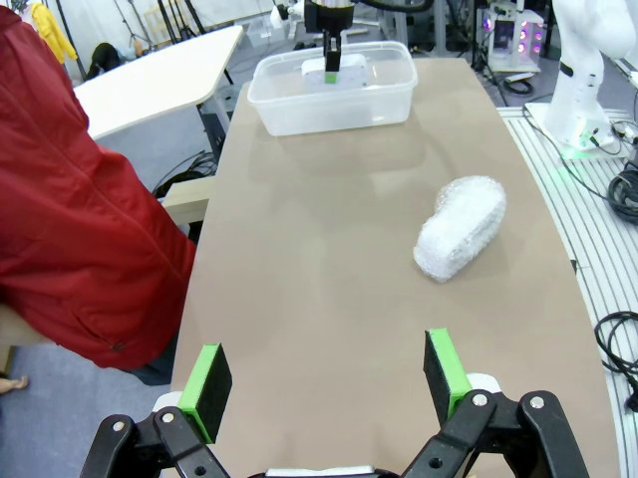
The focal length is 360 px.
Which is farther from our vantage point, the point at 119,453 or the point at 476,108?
the point at 476,108

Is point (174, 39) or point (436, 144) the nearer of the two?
point (436, 144)

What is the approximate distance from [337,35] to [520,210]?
44.3 centimetres

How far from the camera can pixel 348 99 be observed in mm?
632

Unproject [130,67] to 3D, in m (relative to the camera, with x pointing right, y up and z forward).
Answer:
(-0.807, 0.751, 1.257)

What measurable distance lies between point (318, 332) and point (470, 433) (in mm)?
404

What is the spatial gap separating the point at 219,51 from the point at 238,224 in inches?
32.94

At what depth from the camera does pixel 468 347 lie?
42.6 cm

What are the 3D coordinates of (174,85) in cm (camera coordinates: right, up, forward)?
(-46.0, 50.4, 100.5)

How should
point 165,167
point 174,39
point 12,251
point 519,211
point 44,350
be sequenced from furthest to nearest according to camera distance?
1. point 174,39
2. point 165,167
3. point 44,350
4. point 519,211
5. point 12,251

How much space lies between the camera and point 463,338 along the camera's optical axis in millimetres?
435

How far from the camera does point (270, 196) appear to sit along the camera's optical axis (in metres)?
0.634

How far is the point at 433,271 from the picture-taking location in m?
0.464

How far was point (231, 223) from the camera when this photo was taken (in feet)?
2.009

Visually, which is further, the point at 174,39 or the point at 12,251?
the point at 174,39

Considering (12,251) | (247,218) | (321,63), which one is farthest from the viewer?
(321,63)

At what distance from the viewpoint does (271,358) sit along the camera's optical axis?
0.463 meters

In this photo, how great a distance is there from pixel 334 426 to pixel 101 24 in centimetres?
461.0

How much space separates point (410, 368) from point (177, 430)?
0.384m

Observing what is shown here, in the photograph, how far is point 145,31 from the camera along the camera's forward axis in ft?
10.626

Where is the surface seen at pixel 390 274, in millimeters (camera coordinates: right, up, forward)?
(98, -42, 507)

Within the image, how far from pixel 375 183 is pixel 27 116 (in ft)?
1.854

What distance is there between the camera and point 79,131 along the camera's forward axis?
46.8cm
